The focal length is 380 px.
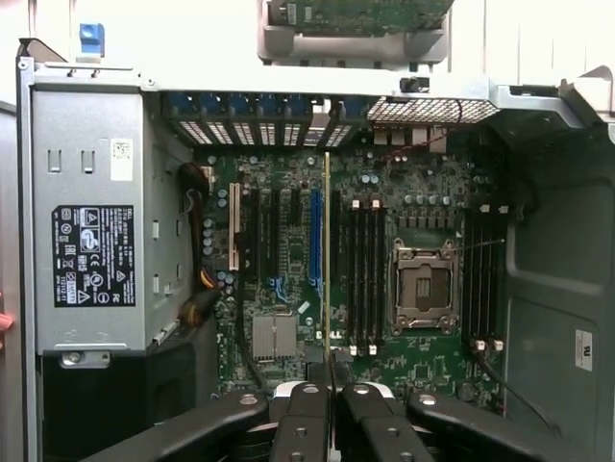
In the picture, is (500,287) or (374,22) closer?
(374,22)

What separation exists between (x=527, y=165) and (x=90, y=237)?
38.8 centimetres

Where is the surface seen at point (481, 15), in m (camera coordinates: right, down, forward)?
(0.195, -0.244, 0.416)

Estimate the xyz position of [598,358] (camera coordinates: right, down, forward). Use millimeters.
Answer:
(226, 95, 289)

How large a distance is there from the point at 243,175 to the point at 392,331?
0.225 m

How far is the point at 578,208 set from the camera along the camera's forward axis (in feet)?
1.023

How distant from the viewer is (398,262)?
39.4 centimetres

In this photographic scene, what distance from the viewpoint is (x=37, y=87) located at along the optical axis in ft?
0.744

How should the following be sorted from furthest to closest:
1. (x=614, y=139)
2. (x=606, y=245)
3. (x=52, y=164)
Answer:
(x=606, y=245), (x=614, y=139), (x=52, y=164)

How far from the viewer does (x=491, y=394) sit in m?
0.412

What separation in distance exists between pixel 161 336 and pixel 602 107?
0.344 meters

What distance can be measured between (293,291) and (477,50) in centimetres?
33.3

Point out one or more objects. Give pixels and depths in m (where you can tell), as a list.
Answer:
- processor socket (423, 289): 0.400 m
- ram (328, 250)

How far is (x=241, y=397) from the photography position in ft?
0.329

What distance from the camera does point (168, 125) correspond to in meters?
0.290

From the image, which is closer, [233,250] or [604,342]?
[604,342]

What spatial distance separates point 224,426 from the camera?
87mm

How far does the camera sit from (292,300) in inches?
15.47
